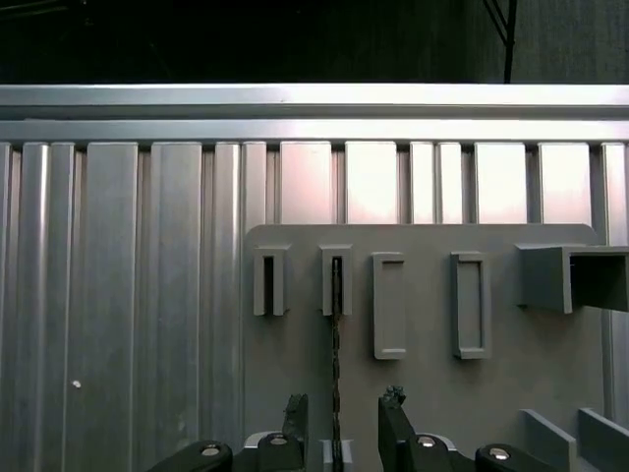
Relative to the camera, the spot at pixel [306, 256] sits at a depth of 23 cm.
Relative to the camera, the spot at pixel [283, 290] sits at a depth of 21 cm.
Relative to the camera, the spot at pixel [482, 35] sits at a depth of 111 cm.
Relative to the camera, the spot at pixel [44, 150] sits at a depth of 24 cm.
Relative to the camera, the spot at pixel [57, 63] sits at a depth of 110 cm.
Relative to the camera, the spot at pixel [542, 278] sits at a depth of 21 cm.
